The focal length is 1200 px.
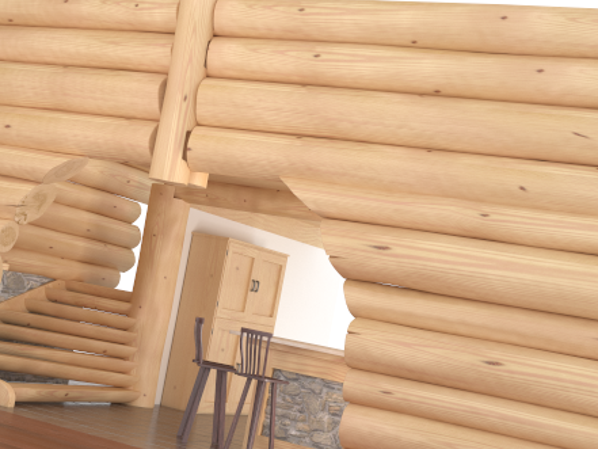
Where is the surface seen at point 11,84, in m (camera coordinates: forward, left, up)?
(12.78, 3.07, 1.50)

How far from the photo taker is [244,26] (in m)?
11.7

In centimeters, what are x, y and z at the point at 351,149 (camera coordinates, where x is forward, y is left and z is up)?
(1095, -47, 67)

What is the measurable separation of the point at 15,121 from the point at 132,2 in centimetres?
179

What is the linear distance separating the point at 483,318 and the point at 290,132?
2.58 meters

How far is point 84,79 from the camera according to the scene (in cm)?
1234

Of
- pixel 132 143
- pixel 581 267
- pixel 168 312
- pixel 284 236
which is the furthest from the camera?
pixel 284 236

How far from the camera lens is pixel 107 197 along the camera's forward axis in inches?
654

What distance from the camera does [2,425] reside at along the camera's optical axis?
36.5 feet

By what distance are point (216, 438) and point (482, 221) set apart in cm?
432

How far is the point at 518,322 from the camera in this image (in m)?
10.1

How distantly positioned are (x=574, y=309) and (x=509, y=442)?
121cm

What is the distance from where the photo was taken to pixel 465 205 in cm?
1043

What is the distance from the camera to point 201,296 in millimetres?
16198

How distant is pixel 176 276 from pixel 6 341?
2.39m

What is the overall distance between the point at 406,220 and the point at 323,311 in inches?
392

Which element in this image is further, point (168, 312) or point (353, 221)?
point (168, 312)

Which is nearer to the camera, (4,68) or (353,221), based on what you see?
(353,221)

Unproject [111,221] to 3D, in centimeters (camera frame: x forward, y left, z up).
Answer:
(1675, 262, 4)

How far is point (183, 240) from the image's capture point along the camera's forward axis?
15856 mm

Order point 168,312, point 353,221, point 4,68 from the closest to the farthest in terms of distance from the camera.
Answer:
point 353,221
point 4,68
point 168,312

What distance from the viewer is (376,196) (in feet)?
35.4

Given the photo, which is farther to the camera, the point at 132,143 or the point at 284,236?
the point at 284,236
